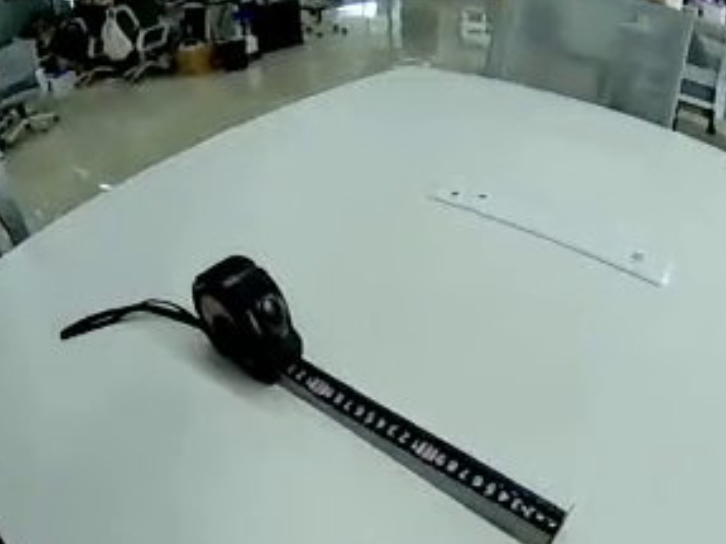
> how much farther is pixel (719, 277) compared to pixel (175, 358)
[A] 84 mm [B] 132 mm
A
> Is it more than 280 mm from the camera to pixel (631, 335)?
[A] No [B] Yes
B
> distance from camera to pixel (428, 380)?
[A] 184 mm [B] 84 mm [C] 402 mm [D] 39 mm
C
